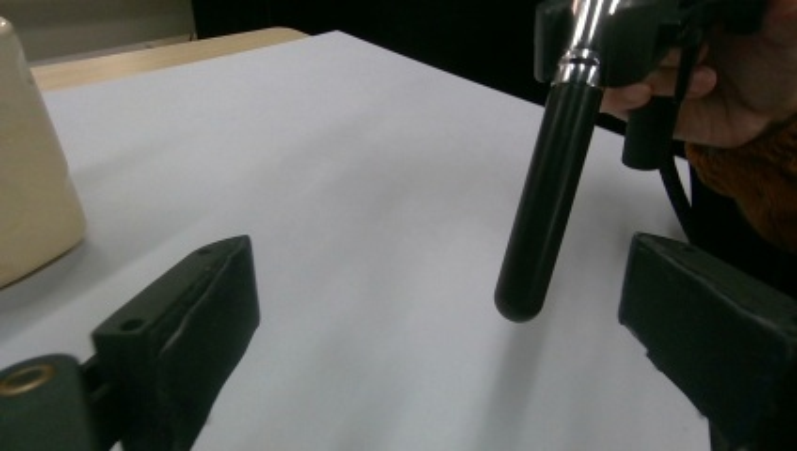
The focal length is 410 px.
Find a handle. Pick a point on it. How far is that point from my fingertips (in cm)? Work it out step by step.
Where the fingertips would meet: at (434, 252), depth ~ 11.4 cm
Handle: at (574, 98), depth ~ 12.3 cm
Forward = object depth - fingertip depth = 12.3 - 11.4 = 0.9 cm
Right of the fingertips ~ 4.3 cm
Down from the fingertips ~ -4.6 cm
Distance = sqrt(forward**2 + right**2 + down**2) = sqrt(0.9**2 + 4.3**2 + (-4.6)**2) = 6.4 cm
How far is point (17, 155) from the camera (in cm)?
16.5
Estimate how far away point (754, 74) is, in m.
0.185
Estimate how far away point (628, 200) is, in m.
0.372
